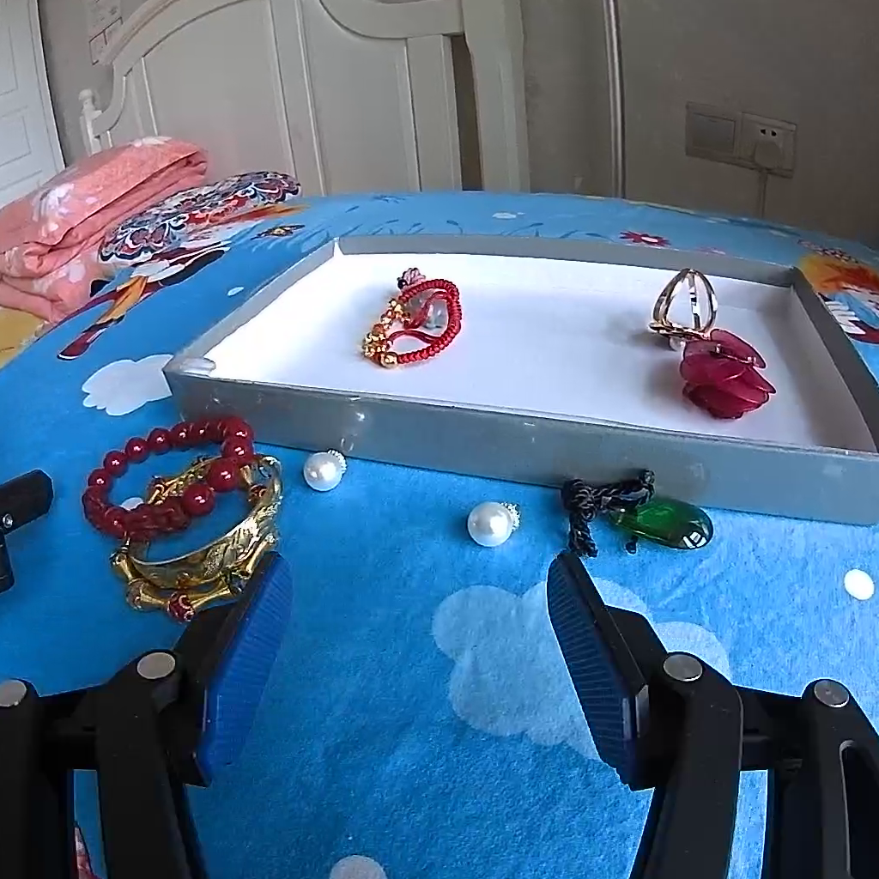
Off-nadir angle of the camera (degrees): 51
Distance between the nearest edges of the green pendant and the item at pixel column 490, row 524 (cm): 2.9
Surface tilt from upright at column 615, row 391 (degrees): 88
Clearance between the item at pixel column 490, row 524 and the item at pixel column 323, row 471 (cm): 5.1
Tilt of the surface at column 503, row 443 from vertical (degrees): 5
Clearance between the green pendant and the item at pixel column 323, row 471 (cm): 9.0
